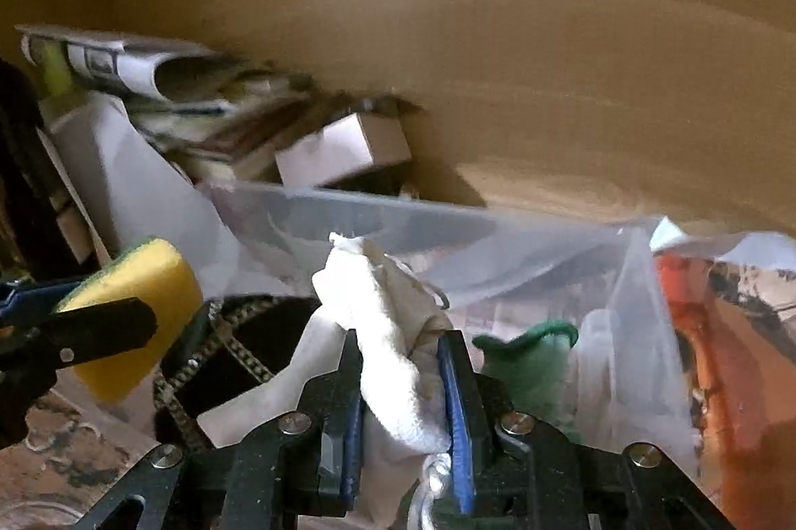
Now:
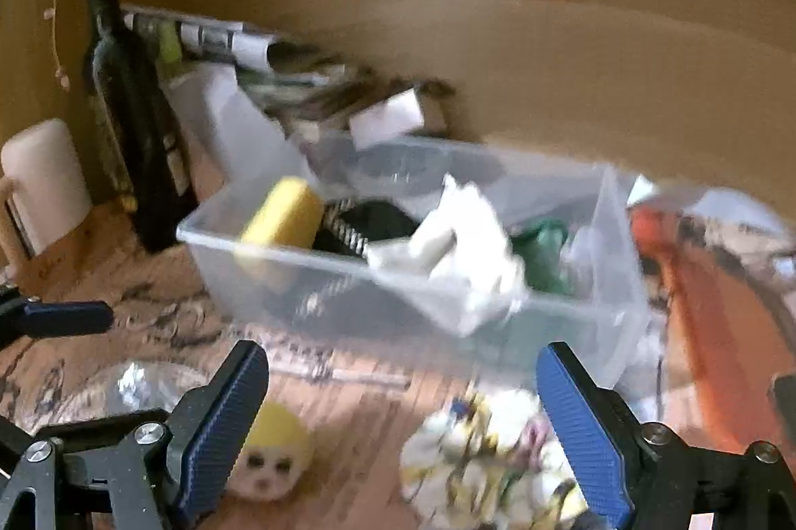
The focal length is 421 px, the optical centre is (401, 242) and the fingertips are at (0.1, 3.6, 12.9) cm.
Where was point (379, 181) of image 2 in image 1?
[315, 243]
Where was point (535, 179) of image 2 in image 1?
[529, 235]
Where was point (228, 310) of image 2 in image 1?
[119, 437]
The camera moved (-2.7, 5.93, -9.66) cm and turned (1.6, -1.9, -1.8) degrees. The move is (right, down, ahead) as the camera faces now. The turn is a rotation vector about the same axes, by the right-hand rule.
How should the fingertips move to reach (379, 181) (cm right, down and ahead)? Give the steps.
Match in image 1: (315, 243)
Lens distortion: small
Corrected for the turn = (315, 243) rotated by (-1.6, 1.9, 1.8) degrees = (329, 252)
Parallax in y = 252 - 181 = 71 px
Pixels from centre = 252 - 242 = 10 px
Depth = (focal length × move down - pixels from centre × move ahead) / parallax = (421 × 5.93 - 10 × (-9.66)) / 71 = (2496.53 - (-96.6)) / 71 = 2593.13 / 71 = 36.5 cm
Right of the camera = (x - centre x) × depth / focal length = (379 - 401) × 36.5 / 421 = -1.9 cm
Down from the camera = (y - centre y) × depth / focal length = (181 - 242) × 36.5 / 421 = -5.3 cm
From the fingertips = (right, down, depth) - fingertips = (-1.9, -5.3, 36.5) - (0.1, 3.6, 12.9) = (-2.0, -8.9, 23.6) cm
Is that point where the fingertips would close? no
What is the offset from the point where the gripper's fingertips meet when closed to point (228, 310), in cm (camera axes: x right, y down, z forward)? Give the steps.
Match in image 1: (119, 437)
Lens distortion: too large to triangulate
Depth by eye ≈ 26.3 cm
Right of the camera ≈ -11.7 cm
Down from the camera ≈ 4.6 cm
From the fingertips = (right, down, depth) - fingertips = (-11.7, 4.6, 26.3) - (0.1, 3.6, 12.9) = (-11.8, 1.0, 13.4) cm
Is that point where the fingertips would close? no
